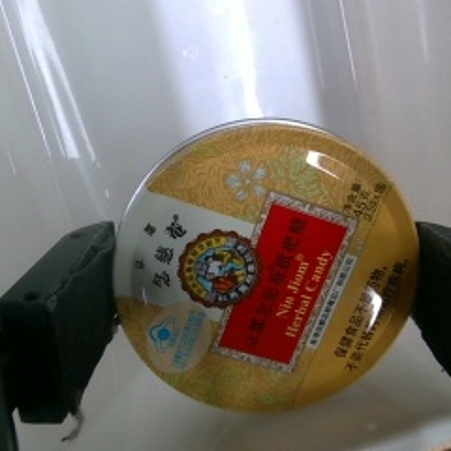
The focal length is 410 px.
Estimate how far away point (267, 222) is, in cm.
7.6
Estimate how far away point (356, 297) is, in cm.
8.2
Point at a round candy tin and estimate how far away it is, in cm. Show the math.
Location: (265, 265)
Edge pixels: (115, 265), (416, 265)
Span in the image = 416 - 115 = 301 px
Physical span: about 5.9 cm
Distance from the camera = focal length * physical span / span in the image = 410 * 5.9 / 301 = 8.0 cm
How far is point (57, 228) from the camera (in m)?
0.19
